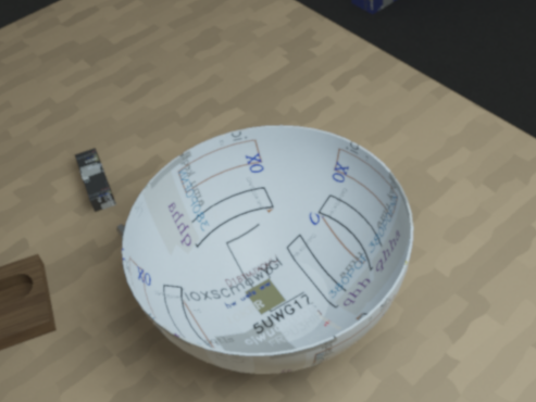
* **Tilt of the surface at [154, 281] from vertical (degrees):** 29
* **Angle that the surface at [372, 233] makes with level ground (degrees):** 54
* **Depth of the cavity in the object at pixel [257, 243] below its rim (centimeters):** 10
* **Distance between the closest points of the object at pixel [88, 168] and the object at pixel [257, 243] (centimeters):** 11
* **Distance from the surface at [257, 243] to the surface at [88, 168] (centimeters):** 19
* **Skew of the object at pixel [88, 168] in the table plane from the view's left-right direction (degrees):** 68
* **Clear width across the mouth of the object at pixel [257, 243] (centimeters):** 21
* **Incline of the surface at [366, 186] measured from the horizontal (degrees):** 71
